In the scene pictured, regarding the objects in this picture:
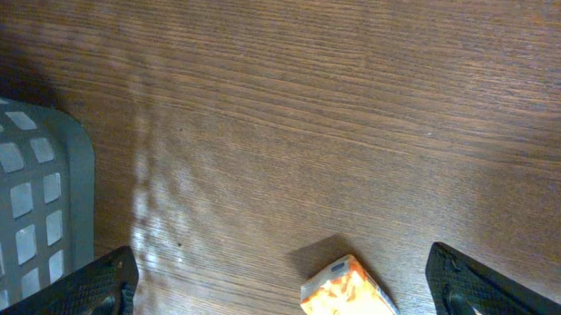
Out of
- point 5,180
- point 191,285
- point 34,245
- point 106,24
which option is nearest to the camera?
point 5,180

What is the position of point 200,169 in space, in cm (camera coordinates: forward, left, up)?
(24.6, 6.7, -1.0)

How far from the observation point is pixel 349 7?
19.2cm

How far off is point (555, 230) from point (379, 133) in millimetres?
134

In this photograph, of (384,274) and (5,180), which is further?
(384,274)

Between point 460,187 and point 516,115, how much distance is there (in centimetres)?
5.7

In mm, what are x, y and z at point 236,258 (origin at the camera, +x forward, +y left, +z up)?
(260, 39, -89)

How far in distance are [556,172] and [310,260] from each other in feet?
0.59

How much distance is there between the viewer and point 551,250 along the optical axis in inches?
7.88

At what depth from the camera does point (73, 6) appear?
0.23m

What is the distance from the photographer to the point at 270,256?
0.25 meters

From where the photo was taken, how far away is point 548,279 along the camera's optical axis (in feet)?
0.67

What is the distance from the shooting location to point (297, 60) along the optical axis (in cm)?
20.7

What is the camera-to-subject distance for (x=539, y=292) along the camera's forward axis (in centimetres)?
20.9

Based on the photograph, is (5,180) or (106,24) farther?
(106,24)

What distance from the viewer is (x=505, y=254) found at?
8.18 inches

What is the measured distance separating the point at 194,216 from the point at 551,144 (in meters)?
0.27

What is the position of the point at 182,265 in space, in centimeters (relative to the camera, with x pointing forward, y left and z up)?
(27.6, 9.2, -10.1)

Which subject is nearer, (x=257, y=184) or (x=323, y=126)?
(x=323, y=126)

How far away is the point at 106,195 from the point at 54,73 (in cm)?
11.6

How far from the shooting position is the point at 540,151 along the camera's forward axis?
187 millimetres

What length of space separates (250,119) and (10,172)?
0.16 metres

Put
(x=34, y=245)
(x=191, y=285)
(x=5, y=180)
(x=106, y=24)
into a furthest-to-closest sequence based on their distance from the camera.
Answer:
1. (x=191, y=285)
2. (x=106, y=24)
3. (x=34, y=245)
4. (x=5, y=180)
